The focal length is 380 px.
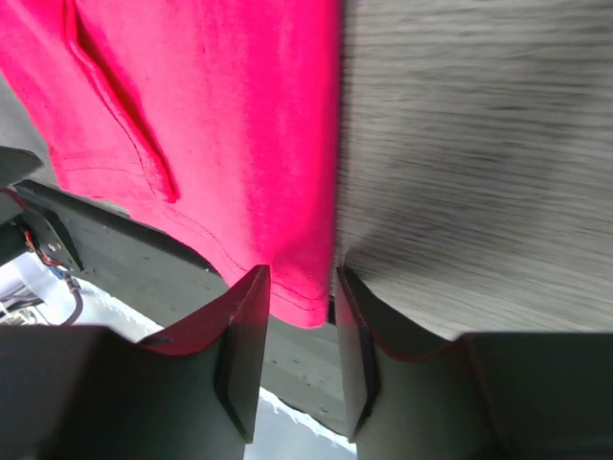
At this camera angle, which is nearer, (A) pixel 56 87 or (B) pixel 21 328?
(B) pixel 21 328

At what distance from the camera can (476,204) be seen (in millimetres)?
101

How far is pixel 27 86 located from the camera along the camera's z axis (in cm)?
20.1

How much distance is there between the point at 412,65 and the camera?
0.294 ft

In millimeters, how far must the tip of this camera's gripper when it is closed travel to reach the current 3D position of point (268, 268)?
18

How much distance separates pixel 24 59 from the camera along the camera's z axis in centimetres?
18.8

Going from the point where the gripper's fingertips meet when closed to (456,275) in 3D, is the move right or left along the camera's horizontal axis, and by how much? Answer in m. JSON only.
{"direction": "right", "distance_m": 0.050}

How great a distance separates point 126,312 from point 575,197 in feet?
1.25

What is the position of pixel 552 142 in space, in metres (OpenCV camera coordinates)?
(0.054, -0.019, 0.082)

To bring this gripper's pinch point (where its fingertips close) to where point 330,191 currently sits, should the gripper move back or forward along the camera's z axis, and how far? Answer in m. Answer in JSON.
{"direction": "back", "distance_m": 0.026}

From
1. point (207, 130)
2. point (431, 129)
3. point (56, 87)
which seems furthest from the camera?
point (56, 87)

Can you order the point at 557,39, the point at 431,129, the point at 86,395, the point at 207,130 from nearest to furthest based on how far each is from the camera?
the point at 86,395
the point at 557,39
the point at 431,129
the point at 207,130

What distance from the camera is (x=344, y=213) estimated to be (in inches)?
5.14

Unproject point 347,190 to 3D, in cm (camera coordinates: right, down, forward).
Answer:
(1.3, -1.3, 12.4)

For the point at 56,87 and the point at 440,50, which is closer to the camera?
the point at 440,50

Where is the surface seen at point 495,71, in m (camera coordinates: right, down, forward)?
(0.041, -0.034, 0.081)

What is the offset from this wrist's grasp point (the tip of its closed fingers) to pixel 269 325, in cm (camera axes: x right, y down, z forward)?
(-1.8, 3.5, 5.6)

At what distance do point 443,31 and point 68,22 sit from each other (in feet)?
0.46

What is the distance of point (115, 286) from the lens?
0.34m

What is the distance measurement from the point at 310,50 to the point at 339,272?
7.2cm

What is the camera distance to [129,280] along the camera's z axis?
303 millimetres

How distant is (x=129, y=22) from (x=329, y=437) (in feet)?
0.86

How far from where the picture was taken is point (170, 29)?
12.0 cm

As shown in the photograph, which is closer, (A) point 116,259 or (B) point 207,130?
(B) point 207,130

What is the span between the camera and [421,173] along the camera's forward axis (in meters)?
0.10

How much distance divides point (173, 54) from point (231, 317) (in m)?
0.09

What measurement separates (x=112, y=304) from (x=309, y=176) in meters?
0.34
